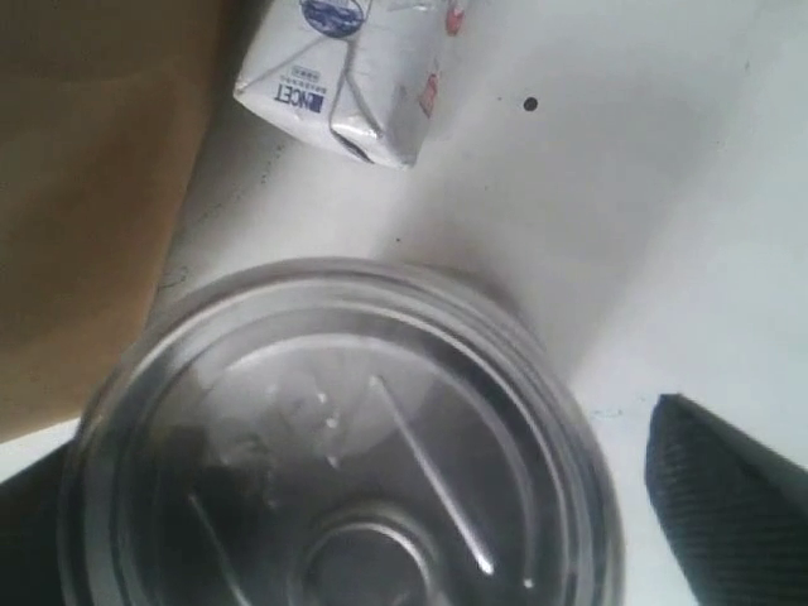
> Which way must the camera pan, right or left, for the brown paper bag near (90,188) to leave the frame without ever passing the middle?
right
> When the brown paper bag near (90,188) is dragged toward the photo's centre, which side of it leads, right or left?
right
